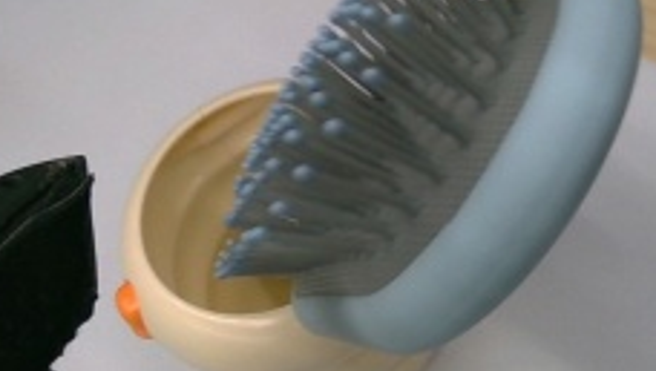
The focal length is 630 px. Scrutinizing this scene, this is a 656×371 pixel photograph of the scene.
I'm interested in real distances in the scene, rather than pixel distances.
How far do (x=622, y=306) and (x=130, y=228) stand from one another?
0.187m

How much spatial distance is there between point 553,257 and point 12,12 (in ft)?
1.279

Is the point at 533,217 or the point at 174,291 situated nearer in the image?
the point at 533,217

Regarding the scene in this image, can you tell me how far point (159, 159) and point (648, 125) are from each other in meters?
0.215

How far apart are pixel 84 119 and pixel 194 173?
17.7 centimetres

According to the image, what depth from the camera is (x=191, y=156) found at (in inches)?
8.56

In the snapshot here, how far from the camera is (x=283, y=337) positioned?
0.572ft

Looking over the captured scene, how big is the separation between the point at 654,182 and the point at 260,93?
175mm

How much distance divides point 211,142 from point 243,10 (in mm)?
187

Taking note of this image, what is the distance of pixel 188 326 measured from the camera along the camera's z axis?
17.9 centimetres

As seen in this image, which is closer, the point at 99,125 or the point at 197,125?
the point at 197,125

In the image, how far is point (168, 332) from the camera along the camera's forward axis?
0.600ft

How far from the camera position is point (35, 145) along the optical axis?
1.196 ft

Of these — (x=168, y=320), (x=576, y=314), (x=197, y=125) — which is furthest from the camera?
(x=576, y=314)

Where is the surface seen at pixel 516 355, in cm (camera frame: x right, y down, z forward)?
(7.4, 6.6, 24.9)

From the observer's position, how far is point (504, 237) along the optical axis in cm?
10.1

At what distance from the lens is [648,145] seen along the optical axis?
27.6 centimetres

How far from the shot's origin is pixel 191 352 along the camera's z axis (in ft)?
0.599

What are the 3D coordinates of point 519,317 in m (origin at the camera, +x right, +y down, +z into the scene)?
(0.077, 0.053, 0.255)

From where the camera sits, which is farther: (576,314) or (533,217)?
(576,314)

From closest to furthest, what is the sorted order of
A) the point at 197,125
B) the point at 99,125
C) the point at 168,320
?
the point at 168,320
the point at 197,125
the point at 99,125

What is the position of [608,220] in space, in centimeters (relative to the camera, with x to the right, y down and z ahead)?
(11.9, 1.4, 26.5)

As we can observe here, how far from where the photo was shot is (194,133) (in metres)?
0.215
